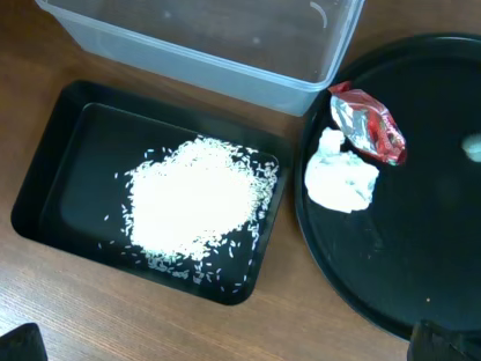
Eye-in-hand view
the shallow black tray at pixel (x=109, y=123) L/R of the fingertips: Left.
the red wrapper at pixel (x=363, y=117) left/right from fingers: Right by 5.7 in.
jaw tips to the shallow black tray at pixel (x=109, y=123) forward along the gripper's axis: 14.9 in.
remaining fingertip advance to the white napkin at pixel (x=340, y=178): 12.0 in.
gripper advance to level with the red wrapper at pixel (x=363, y=117): 13.3 in.
